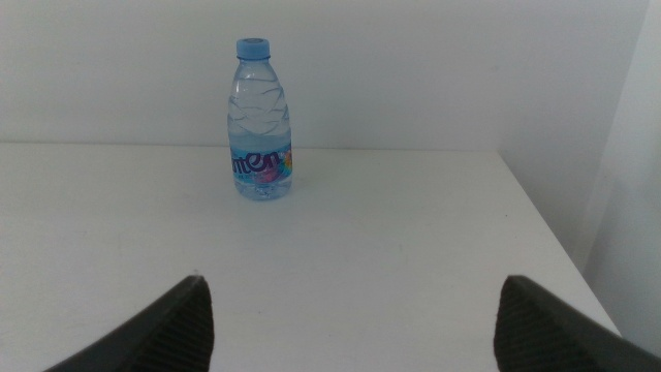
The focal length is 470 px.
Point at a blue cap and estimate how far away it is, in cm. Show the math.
Location: (251, 47)
Endpoints: (237, 49), (269, 49)
Span in pixels = 269 - 237 = 32 px
Actual span ≈ 3.1 cm
Distance = focal length * actual span / span in pixels = 470 * 3.1 / 32 = 45.5 cm
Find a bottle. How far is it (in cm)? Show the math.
Location: (258, 117)
Endpoints: (249, 38), (266, 198)
Span in pixels = sqrt((266 - 249)^2 + (198 - 38)^2) = 161 px
Actual span ≈ 16.9 cm
Distance = focal length * actual span / span in pixels = 470 * 16.9 / 161 = 49.3 cm
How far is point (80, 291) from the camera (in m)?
0.382
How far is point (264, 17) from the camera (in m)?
0.572
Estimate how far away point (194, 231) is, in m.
0.463
